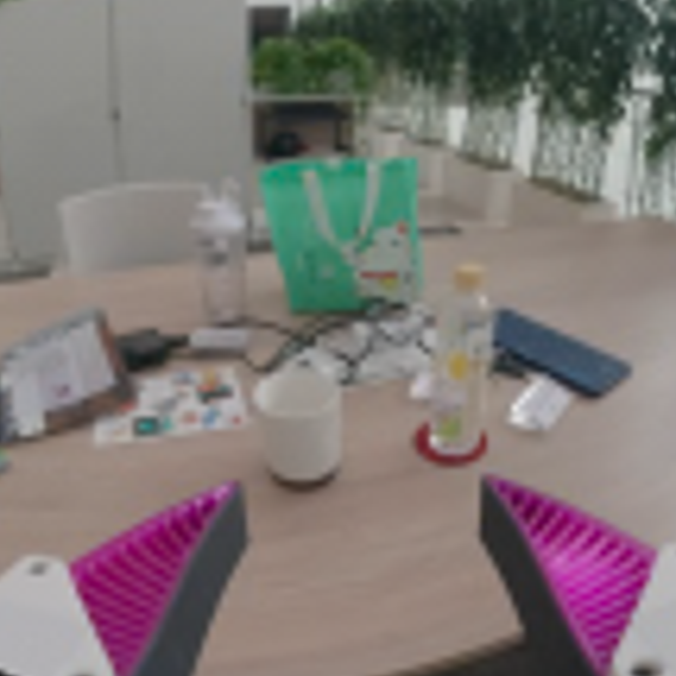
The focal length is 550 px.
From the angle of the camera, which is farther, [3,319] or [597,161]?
[597,161]

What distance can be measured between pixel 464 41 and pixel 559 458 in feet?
13.339

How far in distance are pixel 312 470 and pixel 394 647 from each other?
224 millimetres

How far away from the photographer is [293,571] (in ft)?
1.606

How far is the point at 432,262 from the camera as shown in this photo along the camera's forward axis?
1.179 meters

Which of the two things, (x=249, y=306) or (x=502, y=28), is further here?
(x=502, y=28)

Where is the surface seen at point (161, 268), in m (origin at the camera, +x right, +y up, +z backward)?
(-0.396, 0.148, -1.186)

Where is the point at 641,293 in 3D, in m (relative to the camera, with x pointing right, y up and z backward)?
(0.615, 0.077, -1.005)

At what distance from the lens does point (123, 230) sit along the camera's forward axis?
124.5 cm

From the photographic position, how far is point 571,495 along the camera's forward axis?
0.555m

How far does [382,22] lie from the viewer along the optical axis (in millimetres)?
4733

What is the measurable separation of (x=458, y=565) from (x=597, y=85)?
316.8 centimetres

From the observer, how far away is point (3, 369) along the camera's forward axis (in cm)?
77.3

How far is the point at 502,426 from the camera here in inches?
26.50

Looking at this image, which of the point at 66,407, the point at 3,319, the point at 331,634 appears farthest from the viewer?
the point at 3,319

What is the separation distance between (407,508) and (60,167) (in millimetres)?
3077

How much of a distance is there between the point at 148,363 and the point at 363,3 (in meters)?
5.413

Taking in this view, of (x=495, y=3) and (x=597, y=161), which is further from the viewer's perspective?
(x=495, y=3)

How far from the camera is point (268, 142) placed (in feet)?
11.106

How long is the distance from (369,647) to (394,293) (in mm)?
641

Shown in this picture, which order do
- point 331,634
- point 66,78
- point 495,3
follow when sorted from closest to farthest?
point 331,634 < point 66,78 < point 495,3

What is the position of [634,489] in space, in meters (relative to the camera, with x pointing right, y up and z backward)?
(0.331, -0.181, -0.546)

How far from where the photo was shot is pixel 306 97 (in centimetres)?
309.3
